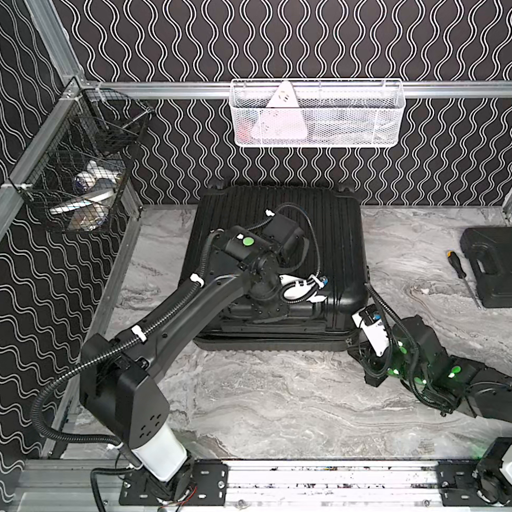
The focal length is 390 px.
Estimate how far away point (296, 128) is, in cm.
89.6
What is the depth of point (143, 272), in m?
1.076
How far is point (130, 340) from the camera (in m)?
0.451
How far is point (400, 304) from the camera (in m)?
1.016
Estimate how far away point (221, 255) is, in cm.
54.2
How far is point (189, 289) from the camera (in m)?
0.500
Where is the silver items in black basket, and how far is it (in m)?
(94, 187), 0.872 m
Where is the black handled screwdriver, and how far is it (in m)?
(455, 260), 1.082 m
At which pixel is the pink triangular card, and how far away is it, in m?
(282, 119), 0.885 m
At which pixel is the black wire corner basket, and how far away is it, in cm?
(75, 179), 85.6 cm
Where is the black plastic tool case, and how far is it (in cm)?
(509, 266), 102.0 cm
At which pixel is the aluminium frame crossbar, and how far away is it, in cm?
(91, 88), 92.8 cm
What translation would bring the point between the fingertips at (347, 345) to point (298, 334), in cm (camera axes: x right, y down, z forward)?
-10.3, -2.5, -0.6
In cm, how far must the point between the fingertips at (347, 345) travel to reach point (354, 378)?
11.0
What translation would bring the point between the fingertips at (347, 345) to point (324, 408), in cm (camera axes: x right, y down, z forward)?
-4.6, 14.0, 1.5
